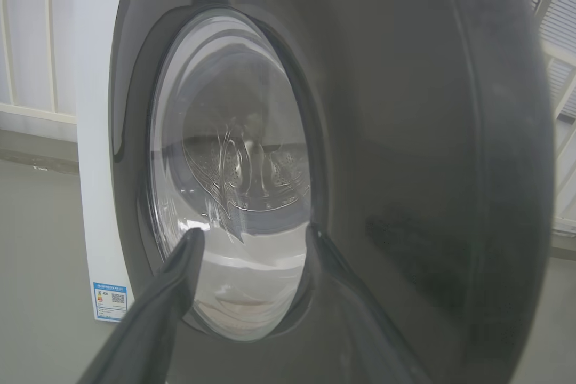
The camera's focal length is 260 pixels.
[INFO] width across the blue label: 7.5 cm
